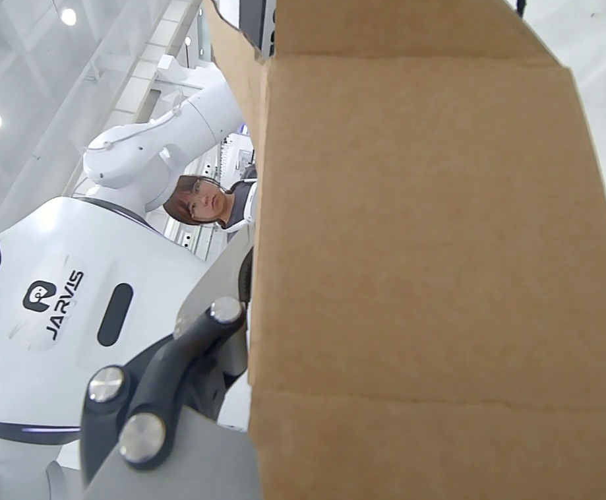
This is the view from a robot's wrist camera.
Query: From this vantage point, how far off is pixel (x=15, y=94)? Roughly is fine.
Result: That's 349 cm.
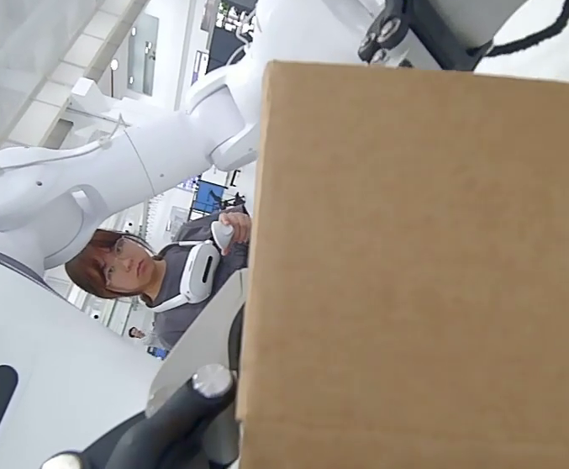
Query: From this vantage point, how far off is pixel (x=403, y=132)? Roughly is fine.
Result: That's 8 cm.
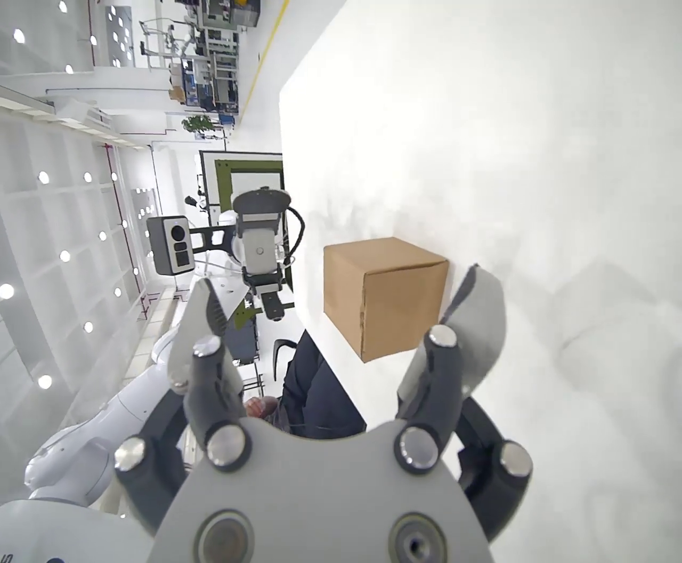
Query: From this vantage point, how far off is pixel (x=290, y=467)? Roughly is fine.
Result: That's 5 cm.
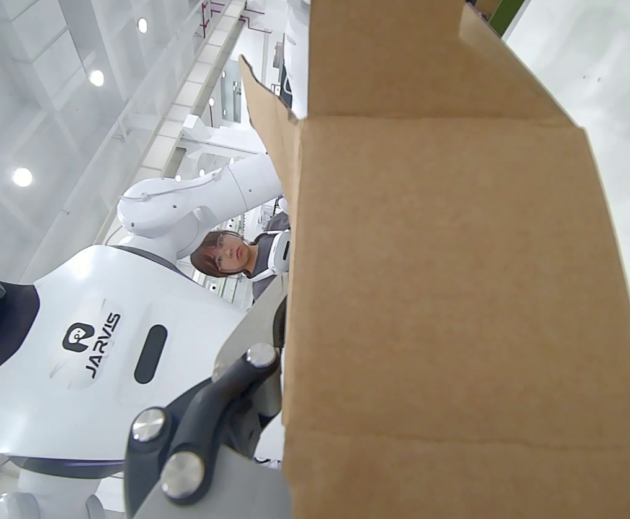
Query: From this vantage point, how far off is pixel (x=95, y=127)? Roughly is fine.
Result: That's 436 cm.
